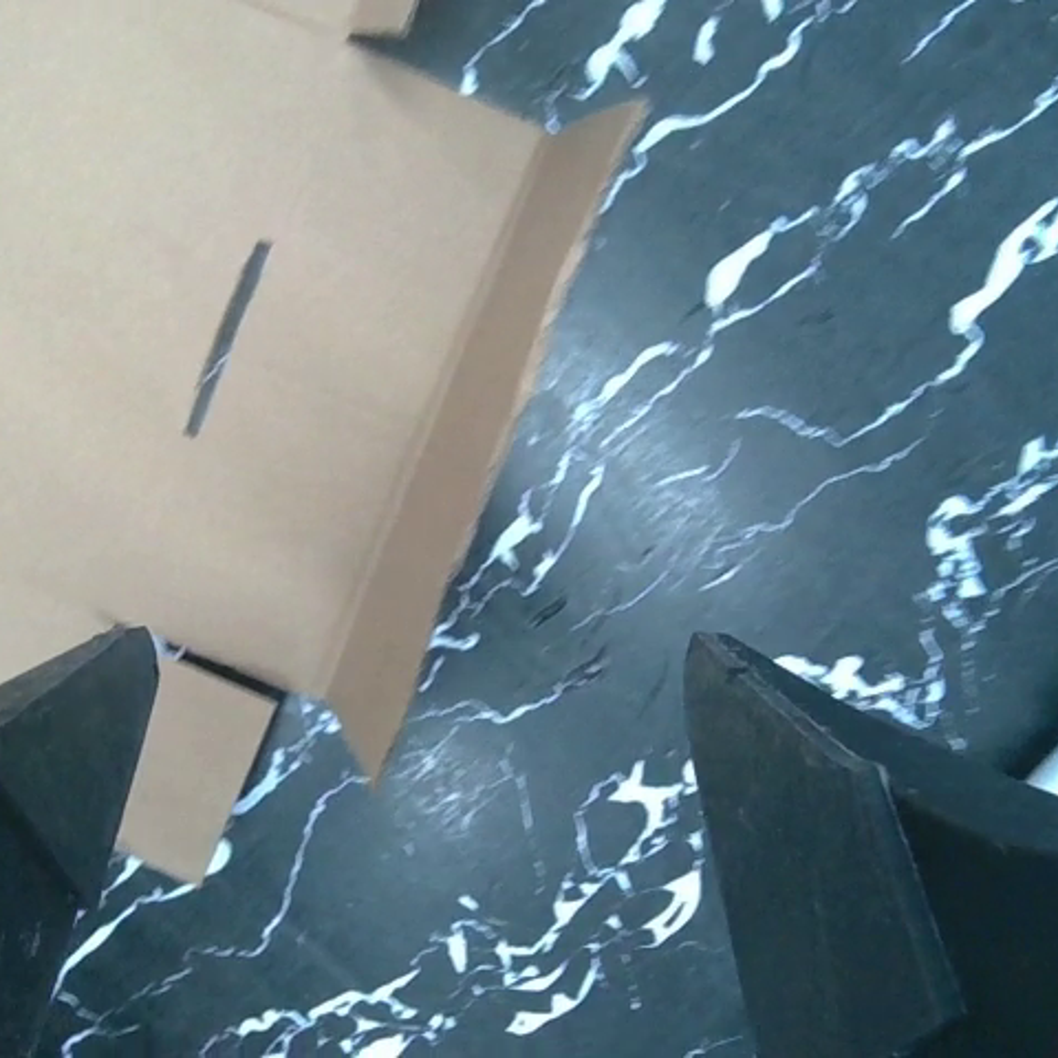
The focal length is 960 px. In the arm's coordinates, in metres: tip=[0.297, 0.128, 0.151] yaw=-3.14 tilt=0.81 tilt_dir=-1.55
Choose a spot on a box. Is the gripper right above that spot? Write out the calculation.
Box: at (42, 296)
Spot straight below the gripper: (431, 586)
Gap right in the picture ~ -0.114 m
Gap up in the picture ~ 0.080 m
Picture right, in the arm's axes = (cos(yaw), sin(yaw)) = (cos(-3.14), sin(-3.14)) = (-1.000, -0.002)
Picture up, in the arm's axes = (-sin(yaw), cos(yaw)) = (0.002, -1.000)
Move = gap right * picture right + gap up * picture up = -0.114 * (-1.000, -0.002) + 0.080 * (0.002, -1.000) = (0.114, -0.080) m
Goal = tip + move = (0.297, 0.128) + (0.114, -0.080) = (0.411, 0.048) m
Distance to move = sqrt(0.114**2 + (-0.080)**2) = 0.139 m
Lined up (within 0.02 m)? 0.139 >= 0.02, so no
